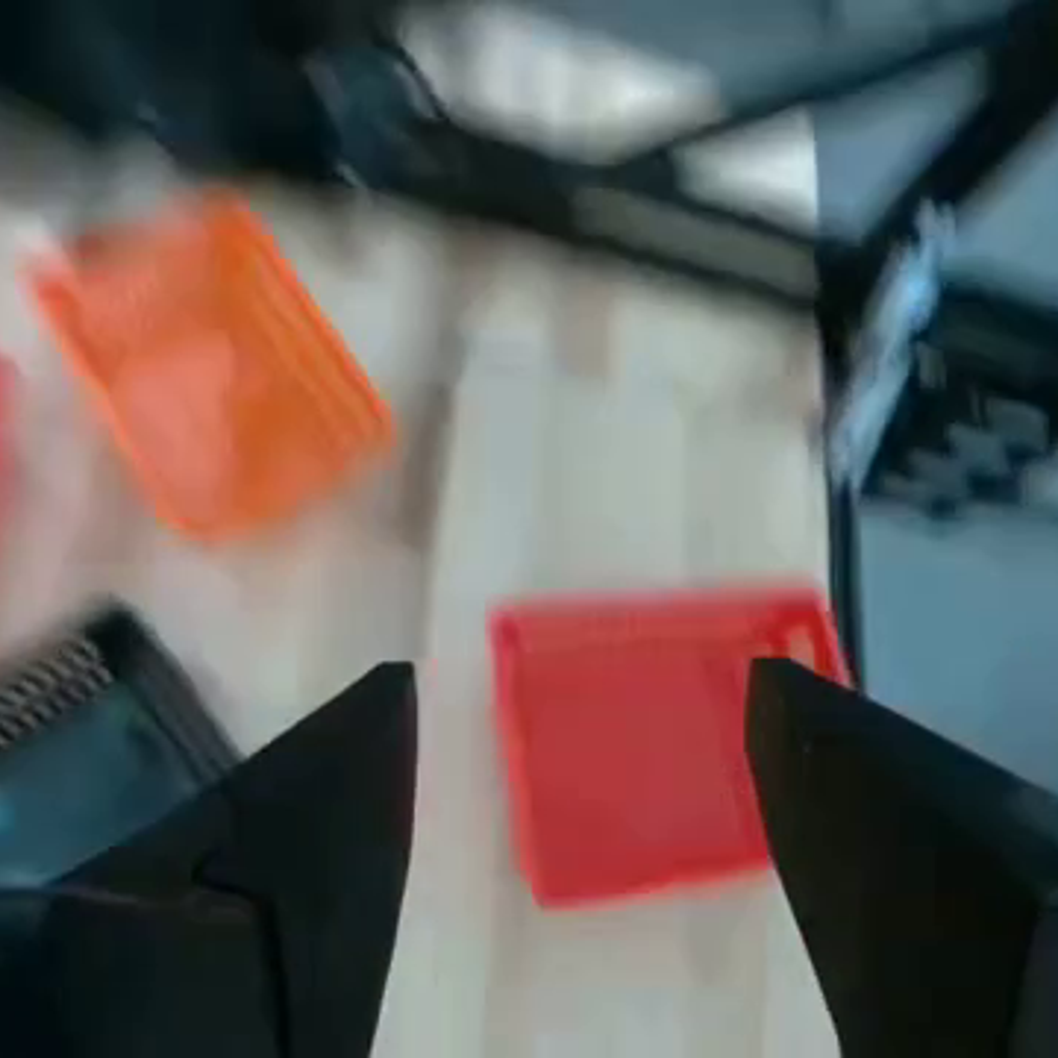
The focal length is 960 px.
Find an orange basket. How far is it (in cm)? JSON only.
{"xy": [207, 354], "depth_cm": 50.4}
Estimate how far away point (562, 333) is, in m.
0.572
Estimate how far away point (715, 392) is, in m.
0.577
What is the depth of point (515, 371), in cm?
52.2
